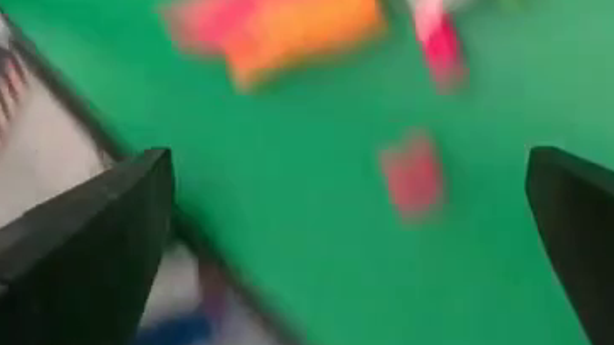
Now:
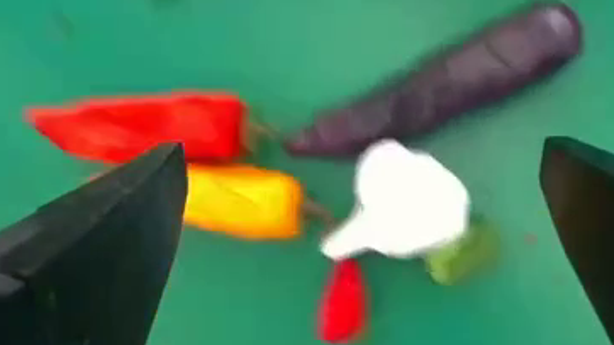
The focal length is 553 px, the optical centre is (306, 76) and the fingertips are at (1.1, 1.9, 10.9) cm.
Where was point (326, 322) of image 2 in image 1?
[435, 75]
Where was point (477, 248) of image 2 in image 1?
out of view
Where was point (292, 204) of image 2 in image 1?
out of view
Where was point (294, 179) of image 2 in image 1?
out of view
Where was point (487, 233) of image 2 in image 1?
out of view
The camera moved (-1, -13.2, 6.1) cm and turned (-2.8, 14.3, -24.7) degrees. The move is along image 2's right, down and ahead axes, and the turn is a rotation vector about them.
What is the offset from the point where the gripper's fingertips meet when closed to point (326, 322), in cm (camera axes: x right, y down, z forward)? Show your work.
Same point in image 1: (435, 75)
Lens distortion: small
Corrected for the turn = (435, 75) rotated by (2.8, -14.3, 24.7) degrees = (293, 73)
Disparity in y = 73 - 322 = -249 px
Pixels from centre = 73 - 76 = -3 px
Depth = (focal length · move down - pixels from centre · move ahead) / disparity = (553 · (-13.2) - (-3) · 6.1) / (-249) = (-7299.6 - (-18.3)) / (-249) = -7281.3 / (-249) = 29.2 cm
Right of the camera = (x - centre x) · depth / focal length = (326 - 306) · 29.2 / 553 = 1.1 cm
Down from the camera = (y - centre y) · depth / focal length = (322 - 76) · 29.2 / 553 = 13.0 cm
Offset = (right, down, depth) - fingertips = (1.1, 13.0, 29.2) - (1.1, 1.9, 10.9) = (0.0, 11.1, 18.3) cm
Would the fingertips close on that exact spot? no
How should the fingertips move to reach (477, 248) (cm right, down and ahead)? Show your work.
Same point in image 1: out of view, so can't triangulate
Estimated depth ≈ 28.0 cm
Right of the camera = (x - centre x) · depth / focal length = (477 - 306) · 28.0 / 553 = 8.7 cm
Down from the camera = (y - centre y) · depth / focal length = (248 - 76) · 28.0 / 553 = 8.7 cm
Offset = (right, down, depth) - fingertips = (8.7, 8.7, 28.0) - (1.1, 1.9, 10.9) = (7.6, 6.8, 17.1) cm
Would the fingertips close on that exact spot? no
